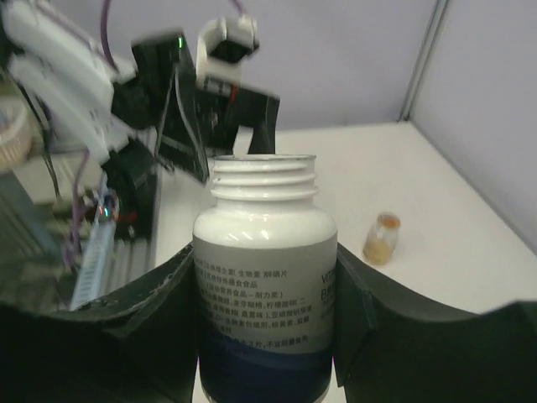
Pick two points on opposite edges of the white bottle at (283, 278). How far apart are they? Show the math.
Real size ≈ 4.5 cm
Edges: (196, 278), (335, 278)
Size in pixels = 335 - 196 = 139 px
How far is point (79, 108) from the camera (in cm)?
52.7
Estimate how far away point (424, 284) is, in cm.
56.4
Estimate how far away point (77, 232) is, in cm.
61.0
